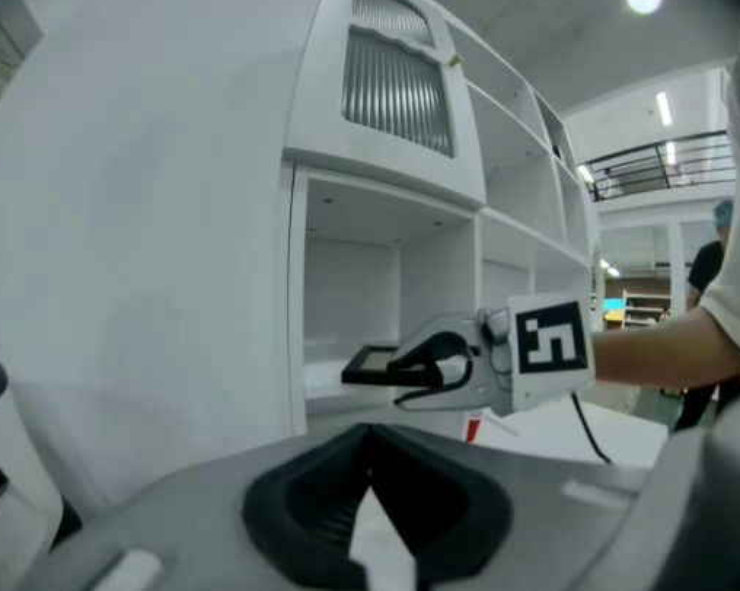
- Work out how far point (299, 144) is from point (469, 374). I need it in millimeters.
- 305 millimeters
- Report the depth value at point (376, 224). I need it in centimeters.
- 41.7 centimeters
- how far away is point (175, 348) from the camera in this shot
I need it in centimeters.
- 23.1 centimeters
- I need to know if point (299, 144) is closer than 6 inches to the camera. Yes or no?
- no
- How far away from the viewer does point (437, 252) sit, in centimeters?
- 44.9 centimeters
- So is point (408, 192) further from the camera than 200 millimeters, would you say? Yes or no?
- yes
